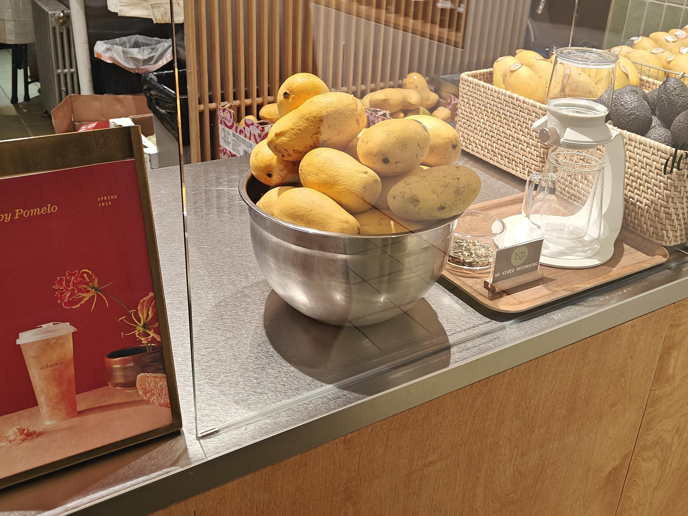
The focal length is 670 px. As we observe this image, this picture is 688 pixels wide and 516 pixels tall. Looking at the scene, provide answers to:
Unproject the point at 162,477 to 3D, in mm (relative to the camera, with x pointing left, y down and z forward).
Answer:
(160, 193, 594)

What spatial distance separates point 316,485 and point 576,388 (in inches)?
16.5

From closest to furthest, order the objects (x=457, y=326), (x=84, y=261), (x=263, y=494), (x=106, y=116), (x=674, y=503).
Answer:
1. (x=84, y=261)
2. (x=263, y=494)
3. (x=457, y=326)
4. (x=674, y=503)
5. (x=106, y=116)

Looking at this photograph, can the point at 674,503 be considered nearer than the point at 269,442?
No

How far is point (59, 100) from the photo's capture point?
460 centimetres

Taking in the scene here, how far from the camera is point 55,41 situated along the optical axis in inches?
173

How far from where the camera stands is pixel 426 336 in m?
0.81

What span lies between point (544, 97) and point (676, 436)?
655mm

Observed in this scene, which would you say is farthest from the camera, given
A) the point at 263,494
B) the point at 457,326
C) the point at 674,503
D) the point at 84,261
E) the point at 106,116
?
the point at 106,116

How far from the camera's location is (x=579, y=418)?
981mm

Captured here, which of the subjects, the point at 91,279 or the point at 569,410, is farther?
the point at 569,410

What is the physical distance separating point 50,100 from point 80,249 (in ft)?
15.3

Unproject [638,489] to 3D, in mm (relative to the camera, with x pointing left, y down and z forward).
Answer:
(-527, 414, 1195)

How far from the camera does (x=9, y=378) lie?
554 millimetres

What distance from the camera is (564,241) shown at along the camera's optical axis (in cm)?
100

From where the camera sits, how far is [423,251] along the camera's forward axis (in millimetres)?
728

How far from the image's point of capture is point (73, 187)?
0.54 meters

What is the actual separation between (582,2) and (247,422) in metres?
0.97

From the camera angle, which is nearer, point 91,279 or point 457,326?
point 91,279

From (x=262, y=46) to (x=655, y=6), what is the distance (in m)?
1.00

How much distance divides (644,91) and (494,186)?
0.90 feet

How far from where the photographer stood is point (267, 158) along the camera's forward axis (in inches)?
29.8

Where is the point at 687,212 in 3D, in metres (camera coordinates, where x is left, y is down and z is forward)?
(-0.51, -0.07, 1.00)
